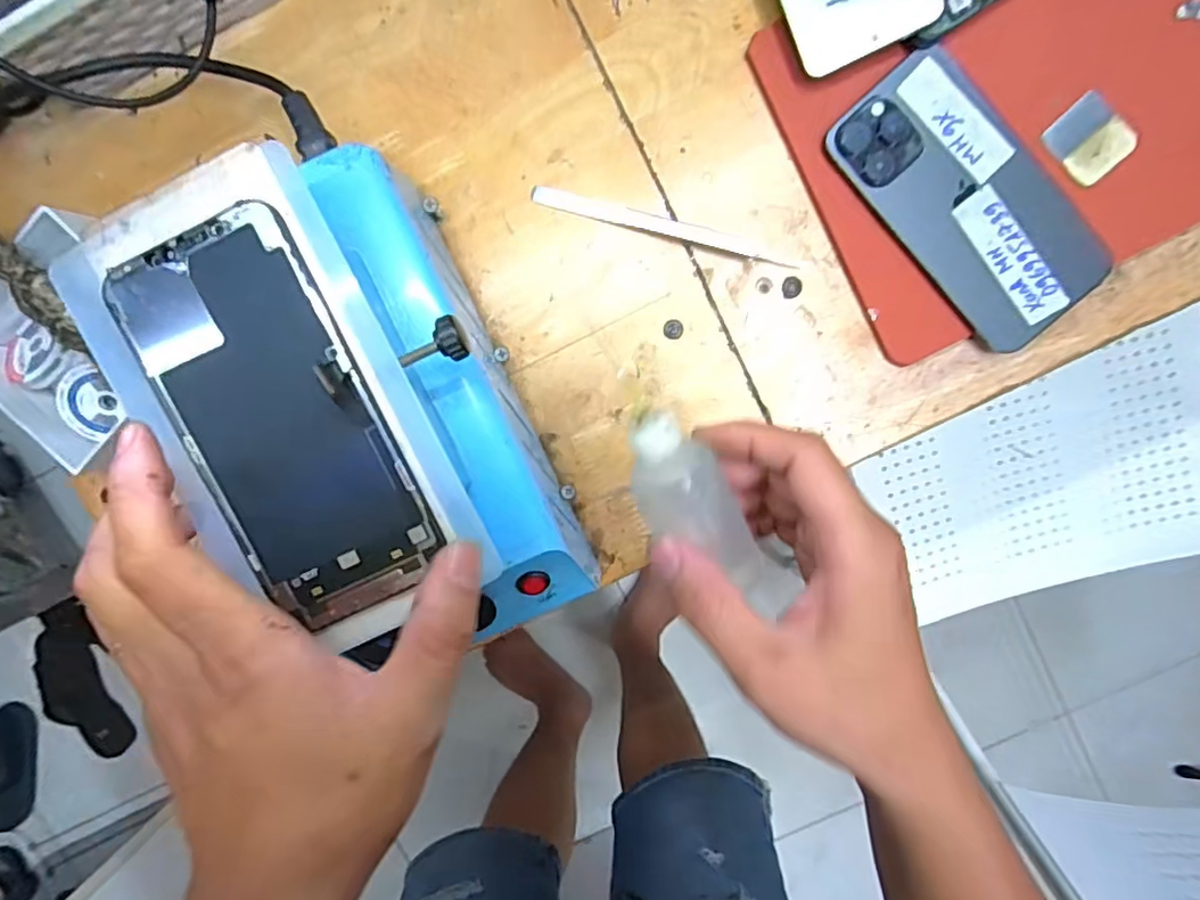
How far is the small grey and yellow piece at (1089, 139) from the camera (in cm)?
34.8
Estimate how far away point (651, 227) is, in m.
0.364
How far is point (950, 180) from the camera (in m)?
0.341
